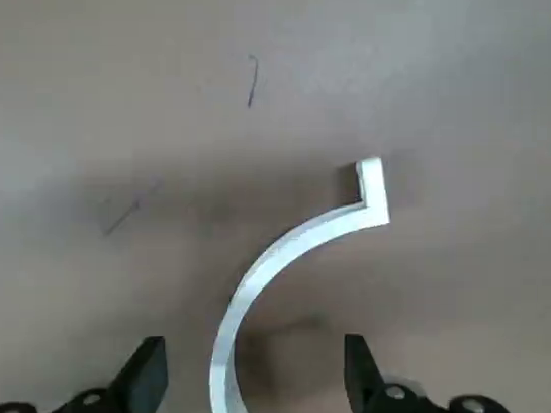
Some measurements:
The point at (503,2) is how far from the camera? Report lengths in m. 0.153 meters.
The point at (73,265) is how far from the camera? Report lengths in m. 0.178 meters.
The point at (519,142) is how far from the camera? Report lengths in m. 0.162 meters.
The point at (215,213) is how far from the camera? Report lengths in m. 0.172 meters.
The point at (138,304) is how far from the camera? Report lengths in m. 0.180 meters.
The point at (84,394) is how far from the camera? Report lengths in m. 0.104 meters.
